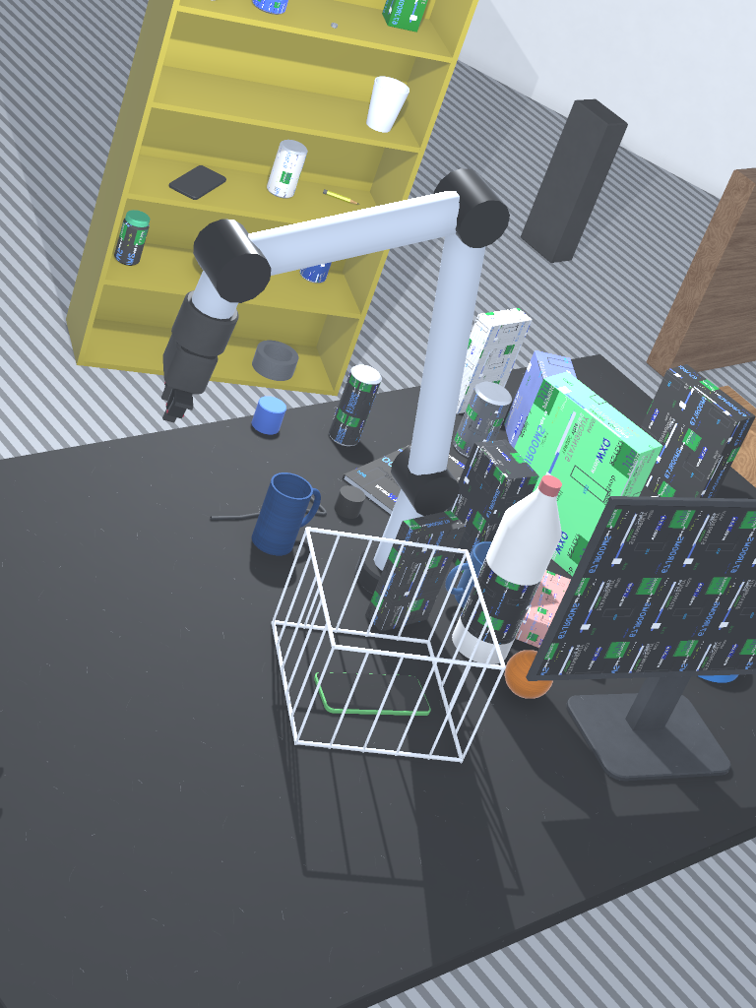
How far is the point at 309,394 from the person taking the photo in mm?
4912

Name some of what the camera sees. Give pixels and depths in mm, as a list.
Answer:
- cylinder (269, 414): 3264 mm
- box (413, 570): 2905 mm

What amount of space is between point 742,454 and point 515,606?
7.054 ft

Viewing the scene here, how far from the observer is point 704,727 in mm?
2997

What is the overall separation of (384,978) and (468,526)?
896mm

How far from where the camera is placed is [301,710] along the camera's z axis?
2.762 m

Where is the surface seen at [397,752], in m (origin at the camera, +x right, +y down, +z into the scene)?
(0.026, 0.340, 2.743)

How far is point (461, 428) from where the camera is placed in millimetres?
3410

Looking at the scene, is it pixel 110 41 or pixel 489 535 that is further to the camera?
pixel 110 41

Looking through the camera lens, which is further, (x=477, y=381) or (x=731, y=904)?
(x=731, y=904)

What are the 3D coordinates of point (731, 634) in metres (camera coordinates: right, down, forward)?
(0.505, 0.186, 2.859)

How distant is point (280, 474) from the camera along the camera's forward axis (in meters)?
3.010

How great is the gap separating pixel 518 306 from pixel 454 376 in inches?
112.77

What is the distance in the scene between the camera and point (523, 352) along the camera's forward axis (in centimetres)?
541.8

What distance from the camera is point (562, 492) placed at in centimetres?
320.3

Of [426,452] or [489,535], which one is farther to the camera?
[489,535]

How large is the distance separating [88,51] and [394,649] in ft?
11.979

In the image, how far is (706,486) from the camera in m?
3.443
